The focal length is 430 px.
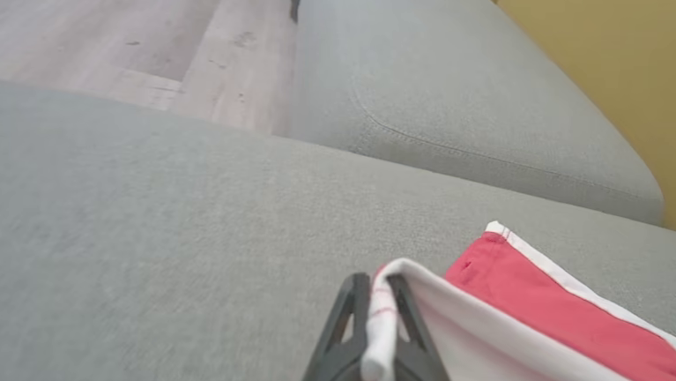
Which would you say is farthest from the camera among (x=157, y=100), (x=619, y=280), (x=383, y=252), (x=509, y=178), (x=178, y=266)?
(x=157, y=100)

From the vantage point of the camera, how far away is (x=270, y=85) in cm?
127.9

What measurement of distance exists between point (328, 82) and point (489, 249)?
43.5 centimetres

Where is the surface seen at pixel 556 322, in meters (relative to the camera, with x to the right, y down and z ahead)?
(0.134, 0.080, 0.245)

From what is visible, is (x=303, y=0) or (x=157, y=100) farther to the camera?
(x=303, y=0)

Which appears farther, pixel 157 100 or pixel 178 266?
pixel 157 100

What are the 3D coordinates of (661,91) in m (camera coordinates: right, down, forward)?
(0.598, -0.187, 0.771)

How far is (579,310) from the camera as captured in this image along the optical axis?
0.260 metres

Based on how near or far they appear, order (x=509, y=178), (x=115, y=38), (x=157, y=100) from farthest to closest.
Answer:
(x=115, y=38), (x=157, y=100), (x=509, y=178)

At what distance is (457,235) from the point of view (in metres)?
0.322

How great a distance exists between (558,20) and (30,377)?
1.301 m

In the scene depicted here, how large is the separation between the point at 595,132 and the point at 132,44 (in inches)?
44.51

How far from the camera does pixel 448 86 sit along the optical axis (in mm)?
624

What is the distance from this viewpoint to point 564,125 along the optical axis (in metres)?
0.657

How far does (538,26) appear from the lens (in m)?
1.217

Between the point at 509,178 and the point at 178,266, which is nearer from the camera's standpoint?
the point at 178,266

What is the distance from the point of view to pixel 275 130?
43.55 inches

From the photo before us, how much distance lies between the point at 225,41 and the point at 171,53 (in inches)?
8.16

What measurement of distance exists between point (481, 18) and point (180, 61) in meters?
0.777

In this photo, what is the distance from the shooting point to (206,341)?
20.0 cm

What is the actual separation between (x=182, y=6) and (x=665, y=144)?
1430 millimetres

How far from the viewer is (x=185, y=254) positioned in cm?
24.1

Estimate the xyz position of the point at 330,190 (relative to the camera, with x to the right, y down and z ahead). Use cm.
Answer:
(-0.6, 0.0, 32.9)
